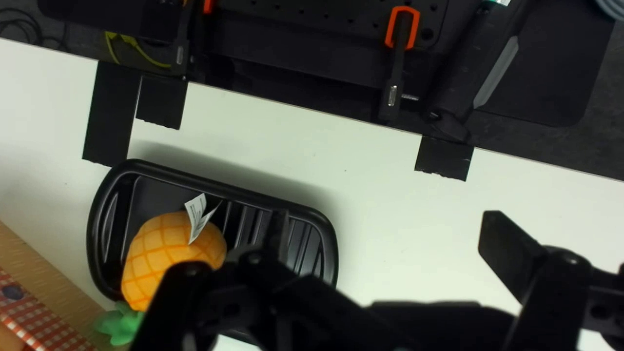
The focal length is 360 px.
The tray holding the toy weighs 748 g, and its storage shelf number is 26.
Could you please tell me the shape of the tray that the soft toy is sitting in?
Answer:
Rectangular with rounded corners
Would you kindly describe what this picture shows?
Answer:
The picture looks down on a white surface where a pineapple-like soft toy with a white tag rests in a tray, with dark gripper parts at the bottom and clamps and dark equipment along the top.
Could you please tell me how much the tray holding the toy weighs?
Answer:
The tray weighs 748 g.
Give me the depth of the black pan at pixel [248, 224]. Measure in cm. Tell me briefly.
Answer:
Estimated at 37.6 centimeters.
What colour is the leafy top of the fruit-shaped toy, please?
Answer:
The leafy top of the toy is green.
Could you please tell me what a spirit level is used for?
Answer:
A spirit level is used to check whether a surface is perfectly horizontal or vertical.
